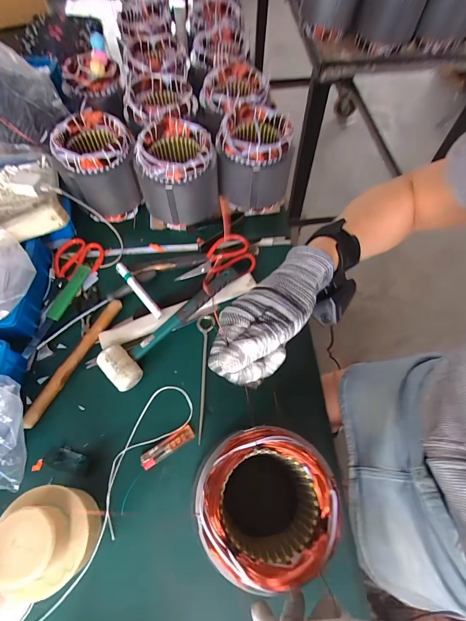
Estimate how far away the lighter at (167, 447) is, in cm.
50.8
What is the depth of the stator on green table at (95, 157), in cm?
66.4
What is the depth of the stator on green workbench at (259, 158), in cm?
69.1
